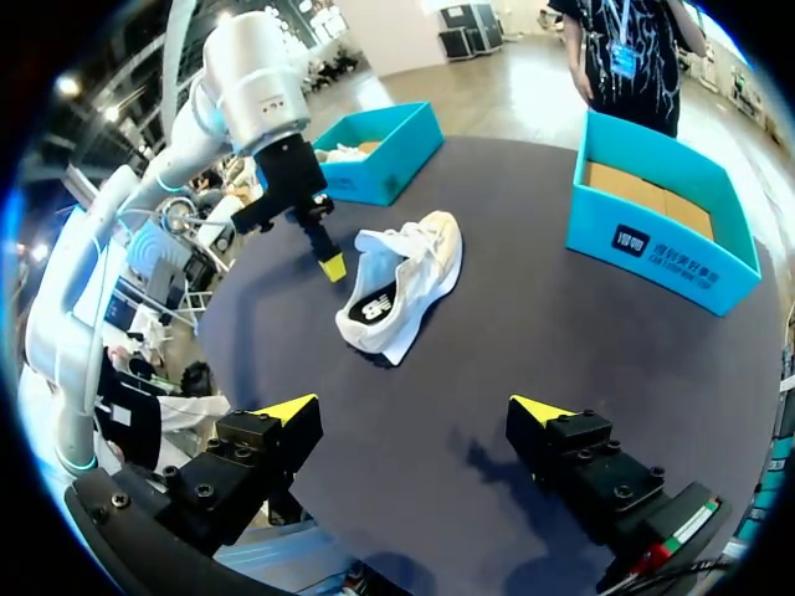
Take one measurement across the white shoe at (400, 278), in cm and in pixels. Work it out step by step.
Physical size ~ 20.6 cm
Edges: (382, 352), (415, 224)
Apparent size = sqrt((415 - 382)**2 + (352 - 224)**2) = 132 px
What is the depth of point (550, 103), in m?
1.931
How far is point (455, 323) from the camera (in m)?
0.413
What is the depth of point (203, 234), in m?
1.424
